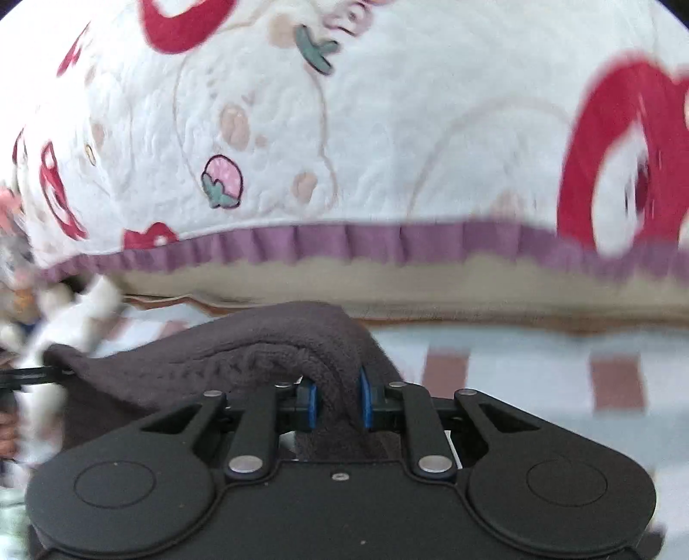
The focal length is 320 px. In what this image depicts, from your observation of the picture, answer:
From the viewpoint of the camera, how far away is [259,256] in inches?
14.45

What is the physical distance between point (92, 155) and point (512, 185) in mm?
561

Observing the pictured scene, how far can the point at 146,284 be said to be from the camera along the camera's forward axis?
1.737 ft

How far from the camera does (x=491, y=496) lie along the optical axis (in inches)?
1.65

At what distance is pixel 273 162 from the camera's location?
0.274 metres

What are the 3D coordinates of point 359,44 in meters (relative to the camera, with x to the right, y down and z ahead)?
(0.017, -0.185, 0.175)

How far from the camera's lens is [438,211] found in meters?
0.250

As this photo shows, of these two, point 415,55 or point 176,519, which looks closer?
point 176,519

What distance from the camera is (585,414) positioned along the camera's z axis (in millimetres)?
200

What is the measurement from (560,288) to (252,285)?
0.378 meters

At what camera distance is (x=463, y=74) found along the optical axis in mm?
165

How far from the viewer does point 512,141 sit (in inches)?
7.21

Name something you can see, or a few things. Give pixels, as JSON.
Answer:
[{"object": "fuzzy dark-grey knitted garment", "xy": [241, 349]}]

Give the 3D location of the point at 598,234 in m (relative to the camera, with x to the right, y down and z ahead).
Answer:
(0.223, -0.051, 0.190)

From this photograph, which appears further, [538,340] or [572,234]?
[538,340]

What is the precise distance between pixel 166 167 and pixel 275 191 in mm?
159

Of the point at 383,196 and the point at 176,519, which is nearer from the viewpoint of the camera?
the point at 176,519

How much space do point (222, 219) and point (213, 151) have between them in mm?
87
